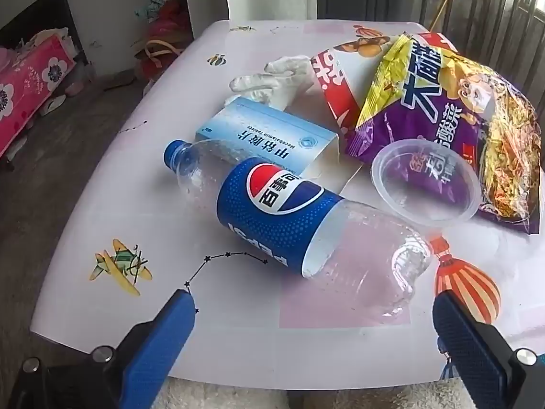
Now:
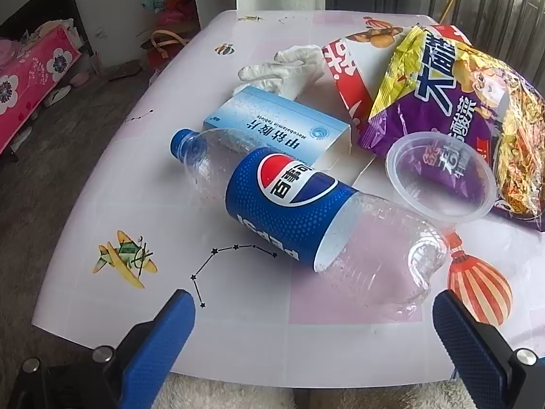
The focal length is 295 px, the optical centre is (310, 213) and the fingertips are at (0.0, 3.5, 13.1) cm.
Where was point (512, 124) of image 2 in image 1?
[498, 129]
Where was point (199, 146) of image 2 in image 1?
[192, 157]
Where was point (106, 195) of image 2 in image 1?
[102, 205]
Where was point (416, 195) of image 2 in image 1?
[402, 202]
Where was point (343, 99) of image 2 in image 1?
[331, 108]
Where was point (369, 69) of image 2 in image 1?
[357, 78]
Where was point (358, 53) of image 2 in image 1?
[346, 63]
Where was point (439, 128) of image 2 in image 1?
[426, 135]
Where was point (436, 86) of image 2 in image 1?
[422, 94]
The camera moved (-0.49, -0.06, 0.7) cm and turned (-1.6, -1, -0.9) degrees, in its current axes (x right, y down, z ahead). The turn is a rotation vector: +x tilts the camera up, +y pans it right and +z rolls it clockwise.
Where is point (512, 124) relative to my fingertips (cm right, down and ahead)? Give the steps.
Match in image 1: (498, 129)
Lens distortion: too large to triangulate
Depth ≈ 23.0 cm
Right of the camera ≈ 19.9 cm
Down from the camera ≈ -8.8 cm
From the fingertips = (right, down, depth) - fingertips = (19.9, -8.8, 23.0) - (0.0, 3.5, 13.1) = (19.9, -12.3, 9.9) cm
Would the fingertips close on that exact spot? no
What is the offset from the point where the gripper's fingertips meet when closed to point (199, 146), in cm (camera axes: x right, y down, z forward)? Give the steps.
Match in image 1: (192, 157)
Lens distortion: small
Corrected for the turn = (192, 157) rotated by (1.6, 1, 0.9) degrees = (198, 147)
Shift in x = 198 - 199 = -1 px, too small to triangulate
Depth ≈ 25.1 cm
Right of the camera ≈ -10.1 cm
Down from the camera ≈ -6.1 cm
From the fingertips = (right, down, depth) - fingertips = (-10.1, -6.1, 25.1) - (0.0, 3.5, 13.1) = (-10.1, -9.6, 12.0) cm
Would the fingertips close on that exact spot? no
